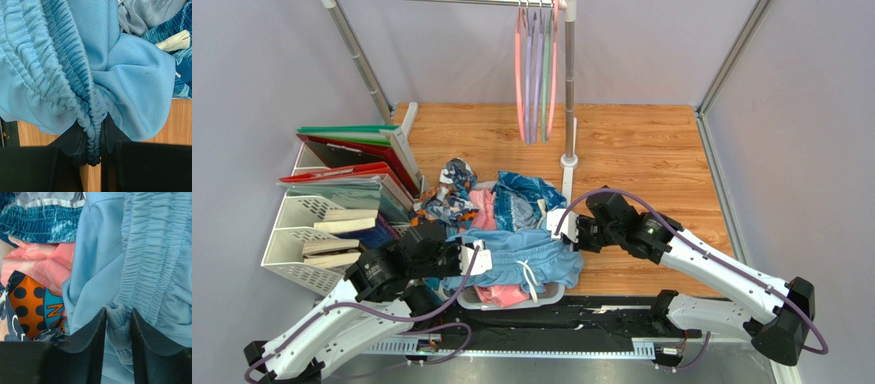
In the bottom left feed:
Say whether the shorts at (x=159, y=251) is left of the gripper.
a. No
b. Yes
a.
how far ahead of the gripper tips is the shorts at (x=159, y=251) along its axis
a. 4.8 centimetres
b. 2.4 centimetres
b.
